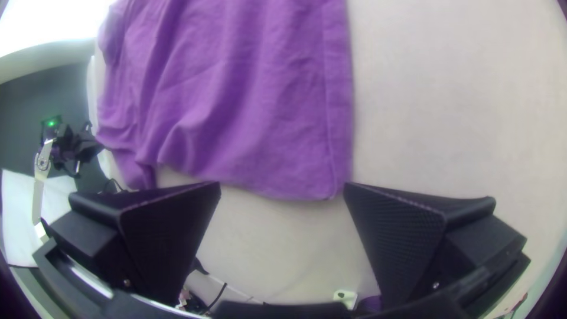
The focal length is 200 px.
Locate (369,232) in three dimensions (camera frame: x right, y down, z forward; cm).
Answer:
(3.9, 4.4, 7.9)

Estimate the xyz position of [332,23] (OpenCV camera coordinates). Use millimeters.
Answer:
(32, -73, 116)

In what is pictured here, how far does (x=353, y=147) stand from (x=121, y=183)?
0.72 metres

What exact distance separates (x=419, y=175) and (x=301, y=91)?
99mm

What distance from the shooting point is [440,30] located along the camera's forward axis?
83 mm

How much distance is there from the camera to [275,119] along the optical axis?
139mm

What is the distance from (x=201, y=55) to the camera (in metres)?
0.18

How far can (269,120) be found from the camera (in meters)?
0.14

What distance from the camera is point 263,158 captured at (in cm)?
14.8

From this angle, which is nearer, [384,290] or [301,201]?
[384,290]

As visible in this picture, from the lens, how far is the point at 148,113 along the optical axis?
0.23 meters

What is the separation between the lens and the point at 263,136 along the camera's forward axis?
0.471ft

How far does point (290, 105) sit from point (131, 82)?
30.9cm

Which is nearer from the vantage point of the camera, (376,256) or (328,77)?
(376,256)

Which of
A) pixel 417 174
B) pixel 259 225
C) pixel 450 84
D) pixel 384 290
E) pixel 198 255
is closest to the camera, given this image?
pixel 384 290

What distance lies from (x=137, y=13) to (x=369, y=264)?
18.01 inches

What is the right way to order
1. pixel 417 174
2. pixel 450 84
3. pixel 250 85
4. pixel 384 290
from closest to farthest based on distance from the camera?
pixel 384 290, pixel 450 84, pixel 417 174, pixel 250 85

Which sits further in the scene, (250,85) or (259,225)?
(259,225)

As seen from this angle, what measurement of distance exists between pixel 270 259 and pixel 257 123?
16.4 cm

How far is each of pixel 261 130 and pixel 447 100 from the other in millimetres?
128

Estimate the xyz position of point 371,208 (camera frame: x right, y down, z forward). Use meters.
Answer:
(0.038, 0.031, 0.078)

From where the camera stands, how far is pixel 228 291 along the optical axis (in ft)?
1.01

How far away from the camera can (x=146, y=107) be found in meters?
0.23
